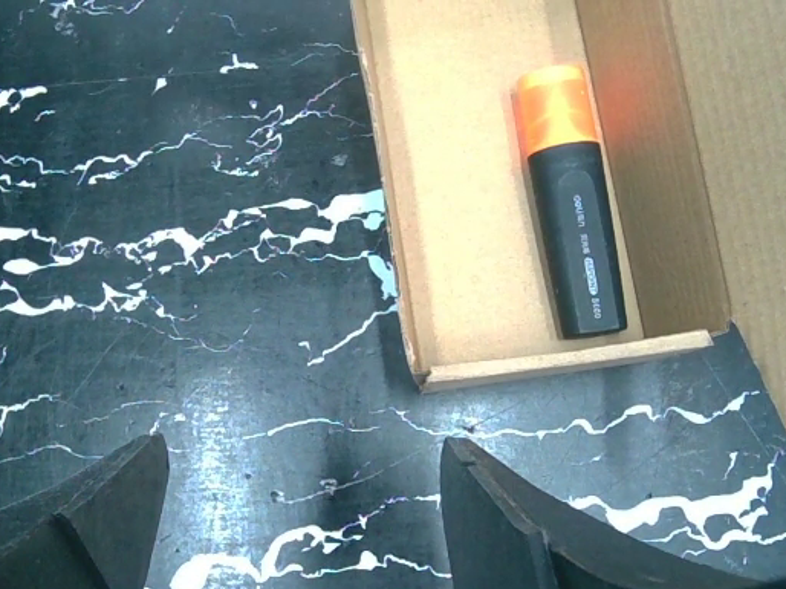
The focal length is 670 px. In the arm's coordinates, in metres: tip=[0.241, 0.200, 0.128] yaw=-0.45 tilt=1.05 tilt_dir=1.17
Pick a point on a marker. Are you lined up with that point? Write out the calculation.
Marker: at (554, 110)
Going straight down, the gripper lands at: (329, 468)
Error right in the picture ≈ 0.088 m
Error up in the picture ≈ 0.133 m
Picture right, in the arm's axes = (cos(yaw), sin(yaw)) = (cos(-0.45), sin(-0.45)) = (0.900, -0.435)
Picture up, in the arm's axes = (-sin(yaw), cos(yaw)) = (0.435, 0.900)
Move = error right × picture right + error up × picture up = 0.088 × (0.900, -0.435) + 0.133 × (0.435, 0.900) = (0.137, 0.081) m
Goal = tip + move = (0.241, 0.200) + (0.137, 0.081) = (0.378, 0.281) m
Distance to move = √(0.137² + 0.081²) = 0.159 m
Lined up (within 0.02 m)? 0.159 ≥ 0.02, so no
